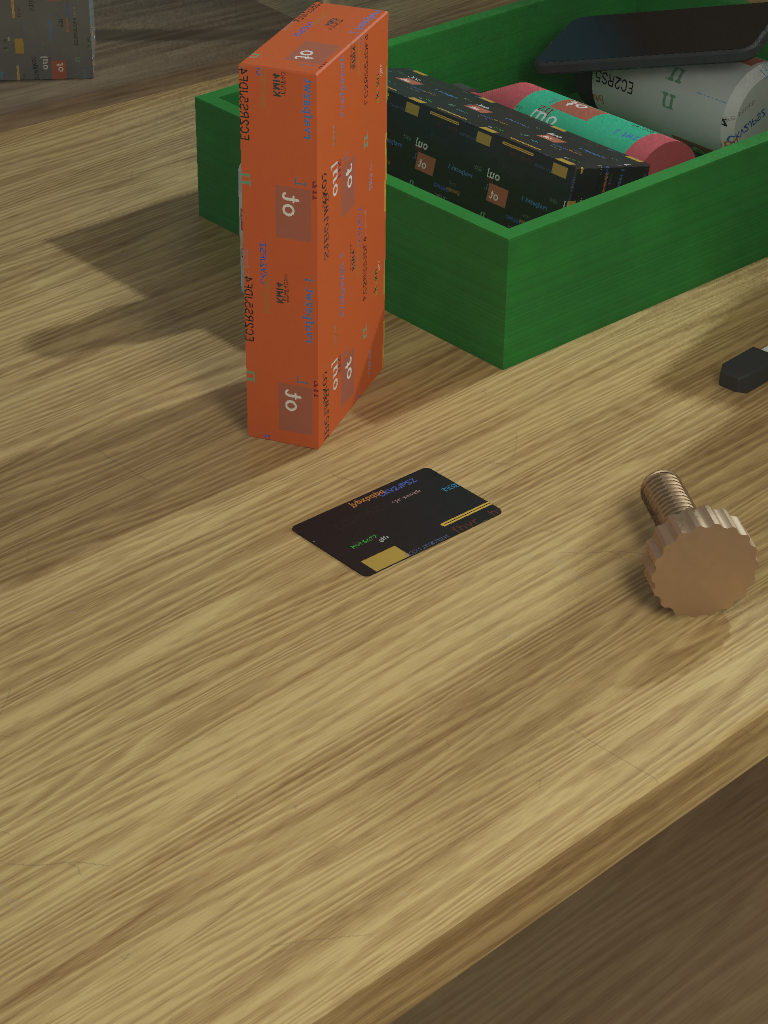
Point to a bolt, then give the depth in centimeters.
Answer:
(694, 550), 92.7 centimeters

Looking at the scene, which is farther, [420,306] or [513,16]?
[513,16]

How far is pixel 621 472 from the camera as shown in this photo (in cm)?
105.2

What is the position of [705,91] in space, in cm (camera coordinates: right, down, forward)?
(19.8, -25.9, 133.9)

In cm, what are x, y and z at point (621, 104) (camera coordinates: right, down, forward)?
(15.2, -26.1, 139.1)

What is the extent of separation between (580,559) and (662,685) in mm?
99

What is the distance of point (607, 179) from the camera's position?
117.4 centimetres

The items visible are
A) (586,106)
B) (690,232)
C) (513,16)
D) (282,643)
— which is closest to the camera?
(282,643)

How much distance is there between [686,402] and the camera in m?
1.112

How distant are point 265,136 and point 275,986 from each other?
16.18 inches

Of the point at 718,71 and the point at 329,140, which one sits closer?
the point at 329,140

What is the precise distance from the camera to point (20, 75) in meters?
1.457

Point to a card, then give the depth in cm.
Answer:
(396, 521), 101.0 cm

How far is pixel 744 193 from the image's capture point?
1222 millimetres

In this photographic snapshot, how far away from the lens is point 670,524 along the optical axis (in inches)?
36.66

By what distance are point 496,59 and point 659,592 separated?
578 millimetres

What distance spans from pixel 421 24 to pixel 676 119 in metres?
0.307

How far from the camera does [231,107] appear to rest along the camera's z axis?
4.100 ft

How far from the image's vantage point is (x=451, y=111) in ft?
4.018
